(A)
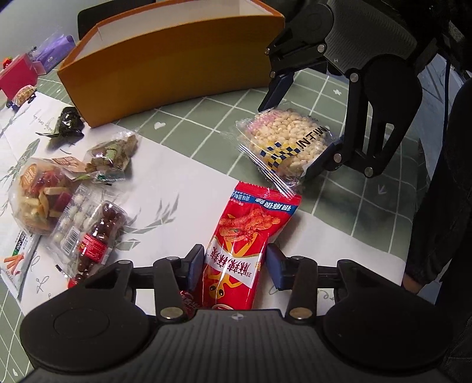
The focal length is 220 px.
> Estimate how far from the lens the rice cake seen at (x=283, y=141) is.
The distance from the camera to the rice cake seen at (x=283, y=141) is 18.4 centimeters.
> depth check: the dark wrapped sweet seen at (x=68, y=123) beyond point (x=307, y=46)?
Yes
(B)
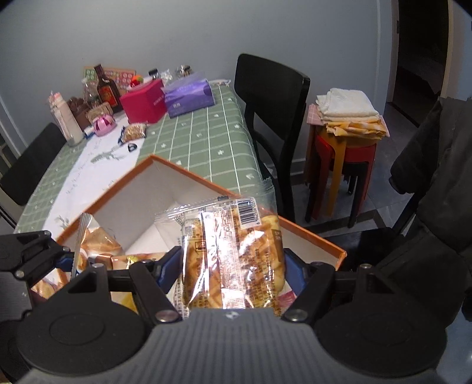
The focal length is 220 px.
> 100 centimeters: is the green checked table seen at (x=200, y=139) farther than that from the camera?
No
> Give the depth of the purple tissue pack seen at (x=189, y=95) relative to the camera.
The z-distance from the camera to the purple tissue pack seen at (x=189, y=95) is 59.8 centimeters.
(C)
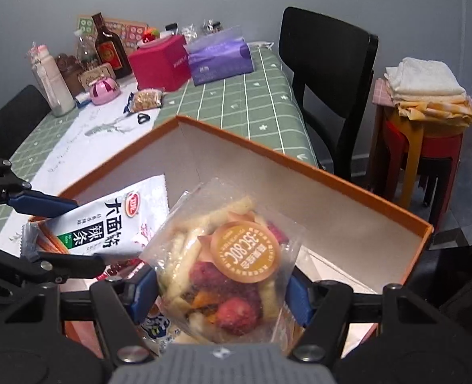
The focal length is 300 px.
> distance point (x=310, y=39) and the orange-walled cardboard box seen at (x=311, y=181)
Measured point to point, point (x=310, y=39) and the orange-walled cardboard box seen at (x=311, y=181) are 51.3 centimeters apart.
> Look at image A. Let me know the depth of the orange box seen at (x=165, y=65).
The distance from the camera to the orange box seen at (x=165, y=65) is 22.2 centimeters.
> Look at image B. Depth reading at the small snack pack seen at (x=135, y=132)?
By my estimate, the small snack pack seen at (x=135, y=132) is 58.3 centimeters from the camera.
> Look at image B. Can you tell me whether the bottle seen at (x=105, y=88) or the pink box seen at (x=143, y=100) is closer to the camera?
Weighing the bottle seen at (x=105, y=88) against the pink box seen at (x=143, y=100) for camera distance, the nearer is the pink box.
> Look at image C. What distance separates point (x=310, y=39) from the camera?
The distance between the camera and point (x=310, y=39) comes out to 60.1 centimeters.
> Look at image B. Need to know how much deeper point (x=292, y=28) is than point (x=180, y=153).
The camera's distance to point (x=292, y=28) is greater than its distance to point (x=180, y=153) by 19.2 centimeters.
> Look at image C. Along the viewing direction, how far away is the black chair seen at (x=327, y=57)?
The black chair seen at (x=327, y=57) has a depth from the camera of 54.4 centimeters.
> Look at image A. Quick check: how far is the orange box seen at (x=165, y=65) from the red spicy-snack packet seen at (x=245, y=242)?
Measured in 3D, the distance from the orange box seen at (x=165, y=65) to the red spicy-snack packet seen at (x=245, y=242) is 22.1 centimeters.
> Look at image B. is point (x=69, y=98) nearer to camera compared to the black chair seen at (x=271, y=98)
No
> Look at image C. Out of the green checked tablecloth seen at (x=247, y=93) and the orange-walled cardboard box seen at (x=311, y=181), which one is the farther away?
Out of the green checked tablecloth seen at (x=247, y=93) and the orange-walled cardboard box seen at (x=311, y=181), the one further from the camera is the green checked tablecloth.
